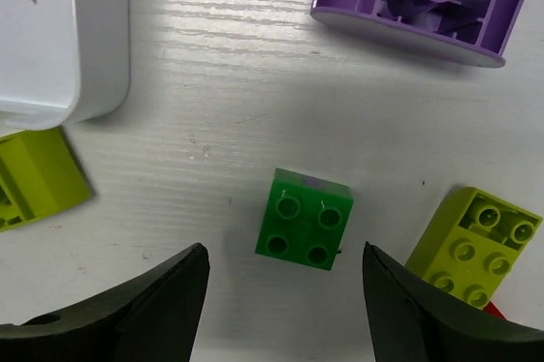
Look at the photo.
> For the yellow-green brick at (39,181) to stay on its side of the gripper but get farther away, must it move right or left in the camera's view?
Left.
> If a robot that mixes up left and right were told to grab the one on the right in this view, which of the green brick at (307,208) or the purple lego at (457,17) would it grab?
The green brick.
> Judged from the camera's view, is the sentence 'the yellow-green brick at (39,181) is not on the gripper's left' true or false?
False.
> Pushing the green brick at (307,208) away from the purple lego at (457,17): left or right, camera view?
Left.
